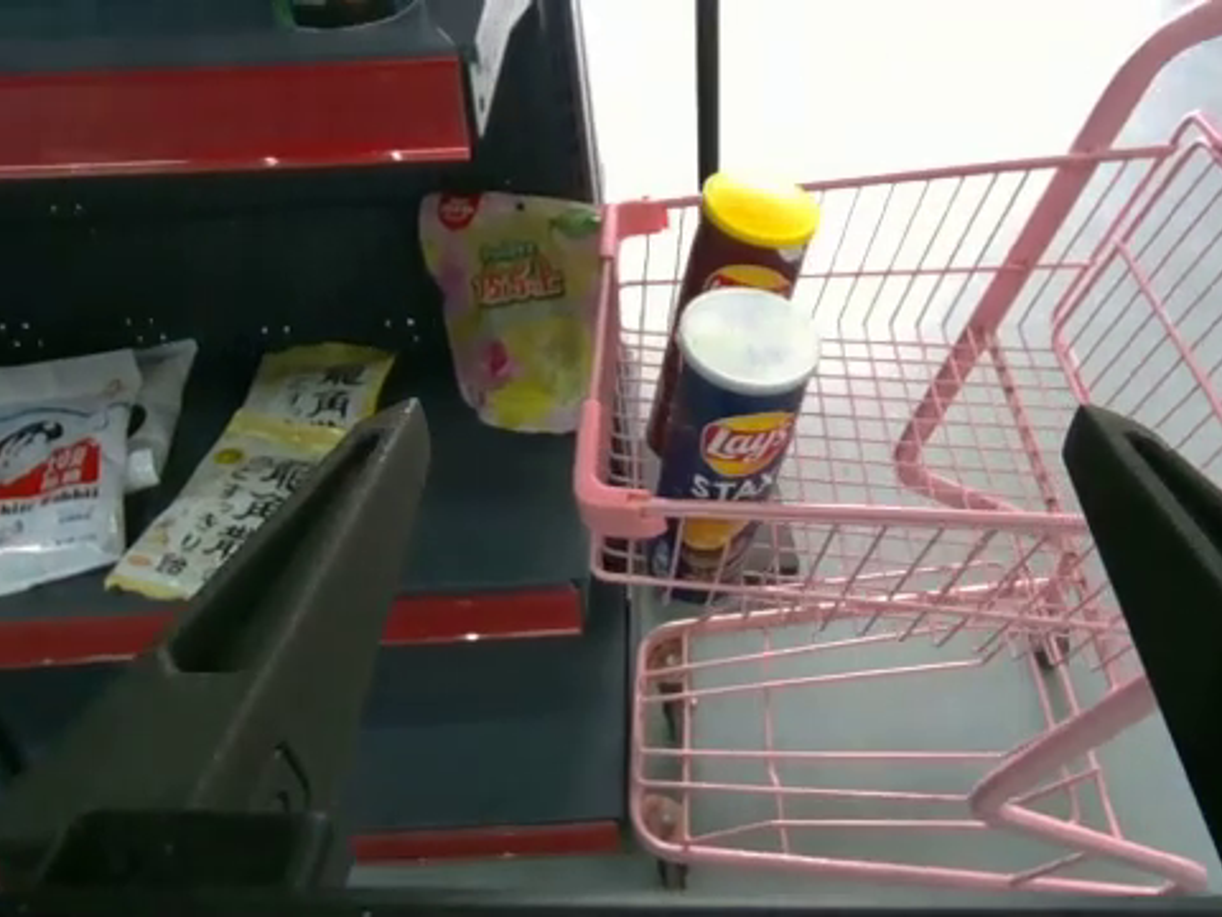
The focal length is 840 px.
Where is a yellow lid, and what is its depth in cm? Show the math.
Pixel: (765, 212)
Opposite edges: (703, 204), (817, 221)
Apparent size = sqrt((817 - 703)^2 + (221 - 204)^2) = 115 px
True size ≈ 6.6 cm
Distance from the camera = focal length * true size / apparent size = 840 * 6.6 / 115 = 48.2 cm
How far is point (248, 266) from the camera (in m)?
0.774
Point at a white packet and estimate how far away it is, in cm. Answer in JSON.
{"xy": [52, 406], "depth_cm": 74.3}
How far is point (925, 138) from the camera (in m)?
2.197
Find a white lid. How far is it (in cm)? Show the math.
Pixel: (747, 340)
Opposite edges: (678, 341), (818, 341)
Apparent size = 818 - 678 = 140 px
True size ≈ 6.8 cm
Distance from the camera = focal length * true size / apparent size = 840 * 6.8 / 140 = 40.8 cm
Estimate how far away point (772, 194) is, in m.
0.484
